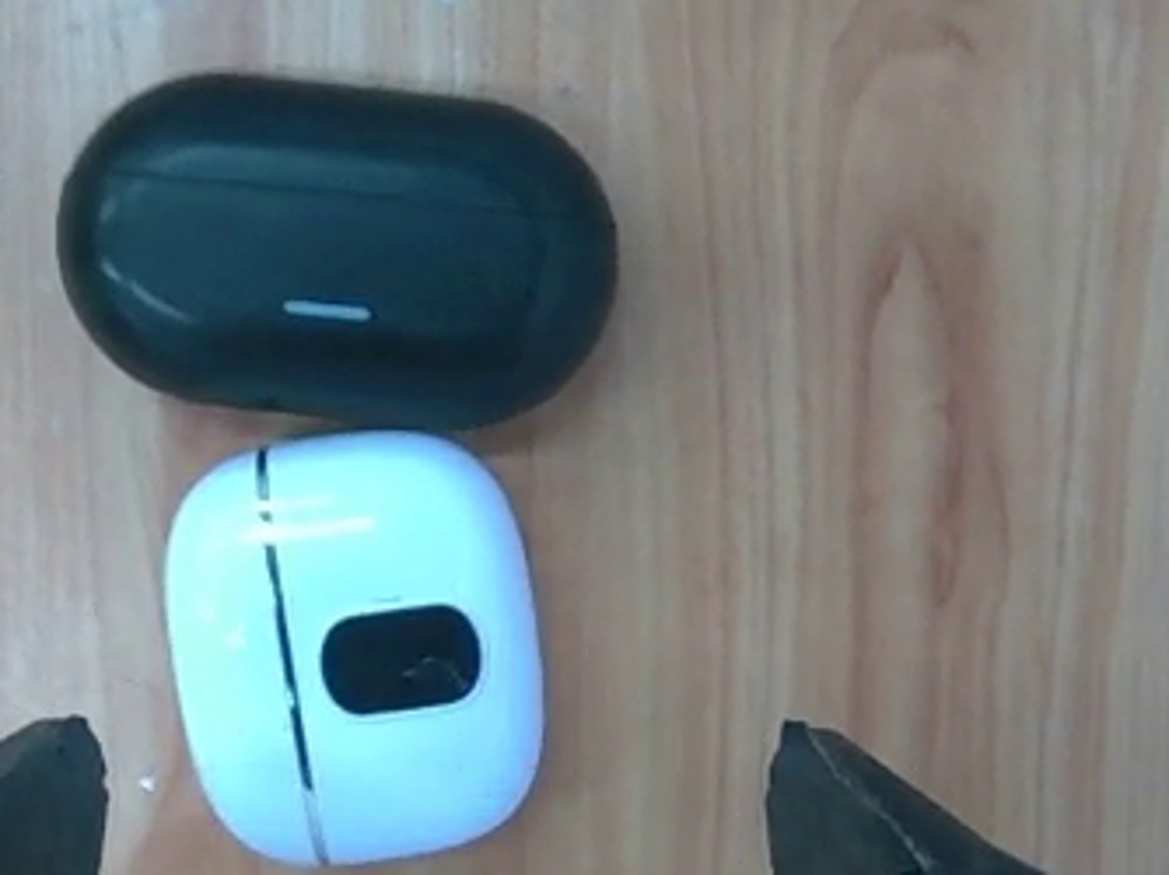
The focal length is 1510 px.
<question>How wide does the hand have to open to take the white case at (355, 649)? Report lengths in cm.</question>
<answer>4 cm</answer>
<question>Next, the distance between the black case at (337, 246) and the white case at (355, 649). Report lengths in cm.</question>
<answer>5 cm</answer>
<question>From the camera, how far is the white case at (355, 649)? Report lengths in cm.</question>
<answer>18 cm</answer>
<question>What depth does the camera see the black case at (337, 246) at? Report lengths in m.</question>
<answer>0.17 m</answer>
